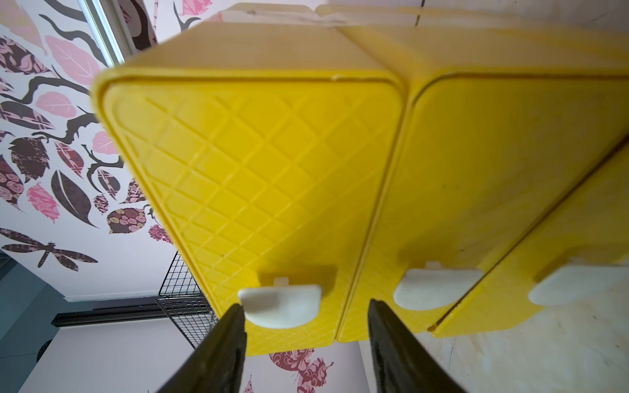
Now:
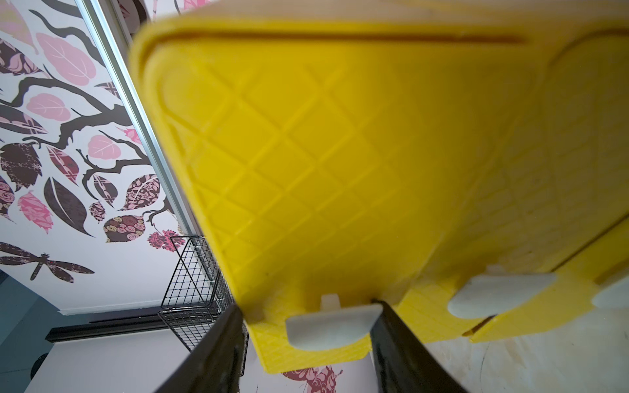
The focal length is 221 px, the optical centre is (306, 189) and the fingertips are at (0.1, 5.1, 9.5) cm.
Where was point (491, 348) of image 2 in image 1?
[458, 339]
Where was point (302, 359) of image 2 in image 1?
[273, 342]
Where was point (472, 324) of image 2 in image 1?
[432, 318]
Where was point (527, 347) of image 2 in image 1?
[486, 338]
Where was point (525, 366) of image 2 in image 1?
[484, 354]
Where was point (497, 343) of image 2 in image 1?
[463, 334]
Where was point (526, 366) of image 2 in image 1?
[485, 354]
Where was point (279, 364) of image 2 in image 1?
[253, 346]
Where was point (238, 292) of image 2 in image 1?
[201, 271]
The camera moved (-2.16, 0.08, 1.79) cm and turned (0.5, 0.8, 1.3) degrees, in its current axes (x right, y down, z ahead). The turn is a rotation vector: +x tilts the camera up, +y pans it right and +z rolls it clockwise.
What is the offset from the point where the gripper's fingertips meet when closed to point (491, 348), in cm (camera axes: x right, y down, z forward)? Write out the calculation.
Match in image 1: (458, 339)
Lens distortion: small
With the camera's turn undone = (458, 339) rotated by (-0.5, -0.8, -1.3) degrees = (458, 337)
Disparity in x = 458 - 491 = -33 px
Pixels from centre = 458 - 306 = 152 px
Depth = (focal length · move right - pixels from centre · move ahead) / disparity = (221 · (-2.16) - 152 · 1.79) / (-33) = (-477.36 - 272.08) / (-33) = -749.44 / (-33) = 22.7 cm
Right of the camera ≈ 19.1 cm
Down from the camera ≈ 15.4 cm
From the fingertips = (right, down, depth) - fingertips = (19.1, 15.4, 22.7) - (0.1, 5.1, 9.5) = (19.0, 10.3, 13.2) cm
If I closed now, would that point be between the fingertips? no
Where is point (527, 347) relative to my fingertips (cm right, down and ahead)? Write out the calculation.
Match in image 1: (486, 338)
Lens distortion: small
With the camera's turn undone = (486, 338) rotated by (-0.5, -0.8, -1.3) degrees = (485, 335)
Disparity in x = 485 - 527 = -42 px
Pixels from centre = 485 - 306 = 179 px
Depth = (focal length · move right - pixels from centre · move ahead) / disparity = (221 · (-2.16) - 179 · 1.79) / (-42) = (-477.36 - 320.41) / (-42) = -797.77 / (-42) = 19.0 cm
Right of the camera ≈ 19.0 cm
Down from the camera ≈ 12.8 cm
From the fingertips = (right, down, depth) - fingertips = (19.0, 12.8, 19.0) - (0.1, 5.1, 9.5) = (18.9, 7.7, 9.5) cm
If I closed now, would that point be between the fingertips? no
